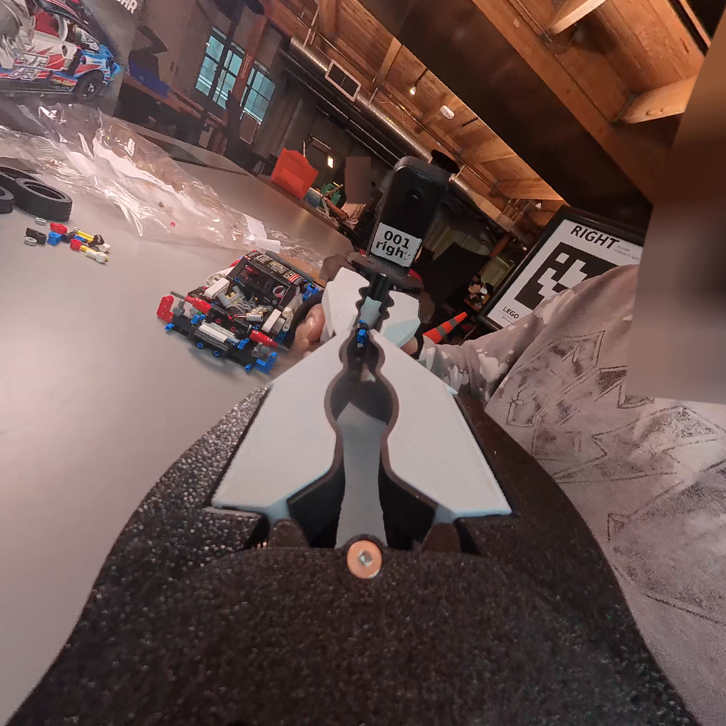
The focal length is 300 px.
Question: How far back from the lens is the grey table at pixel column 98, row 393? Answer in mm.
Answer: 202

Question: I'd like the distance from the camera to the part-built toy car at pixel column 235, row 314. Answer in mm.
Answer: 334

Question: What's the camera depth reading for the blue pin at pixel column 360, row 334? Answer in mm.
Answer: 132

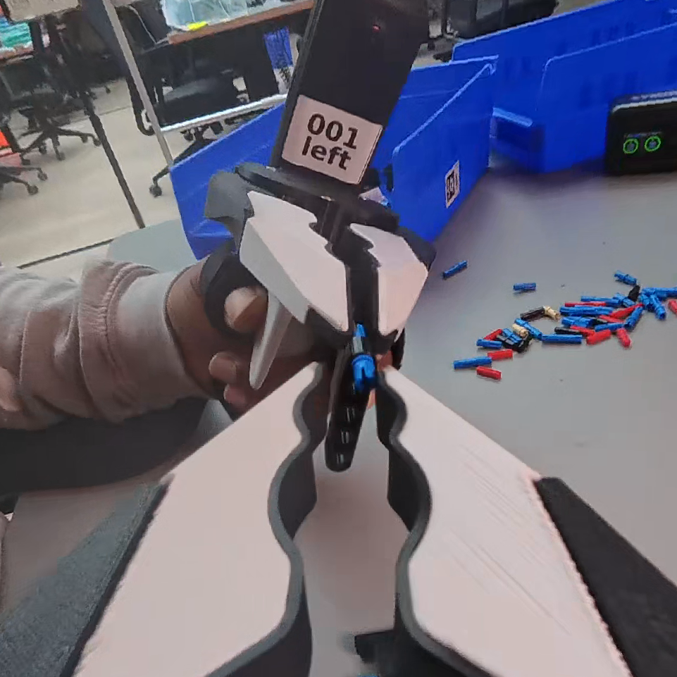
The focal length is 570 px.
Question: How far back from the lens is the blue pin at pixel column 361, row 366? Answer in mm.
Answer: 139

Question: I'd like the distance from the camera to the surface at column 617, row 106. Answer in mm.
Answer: 538

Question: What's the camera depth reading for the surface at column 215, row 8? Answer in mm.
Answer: 2842

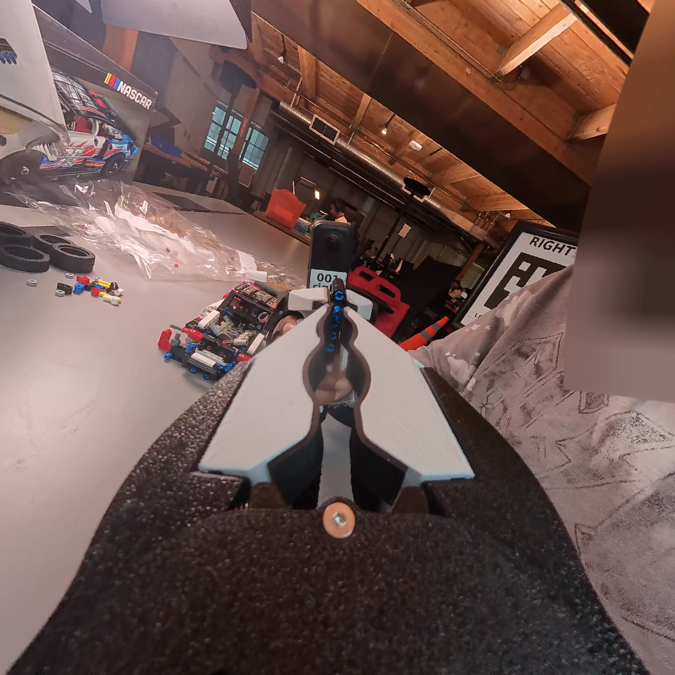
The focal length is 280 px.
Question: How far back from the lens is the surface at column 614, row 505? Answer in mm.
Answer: 182

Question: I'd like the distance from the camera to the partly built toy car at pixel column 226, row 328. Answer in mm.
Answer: 375

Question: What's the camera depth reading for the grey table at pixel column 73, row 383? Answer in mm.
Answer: 235

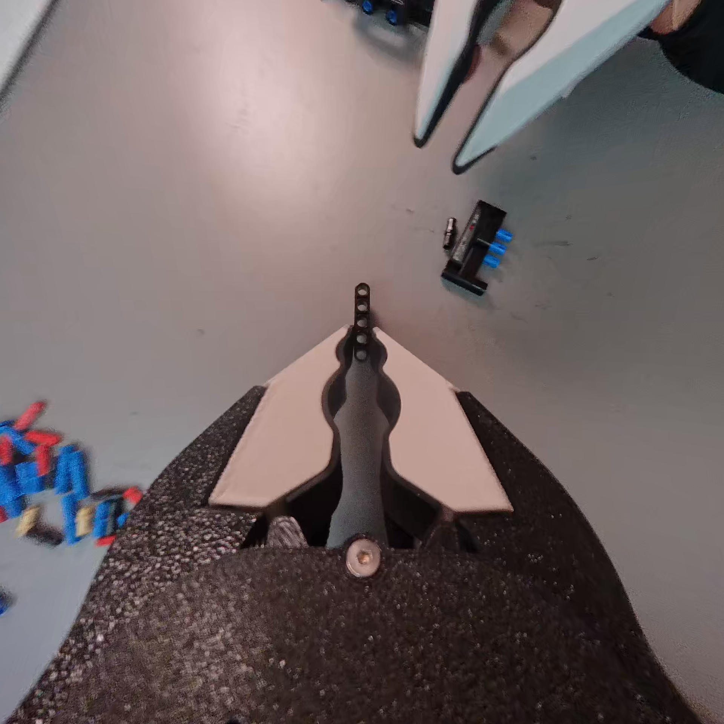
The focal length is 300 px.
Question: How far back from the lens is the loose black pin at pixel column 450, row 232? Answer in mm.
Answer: 163

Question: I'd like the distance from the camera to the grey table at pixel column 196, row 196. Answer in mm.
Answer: 172

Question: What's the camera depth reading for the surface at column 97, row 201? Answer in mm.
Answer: 172

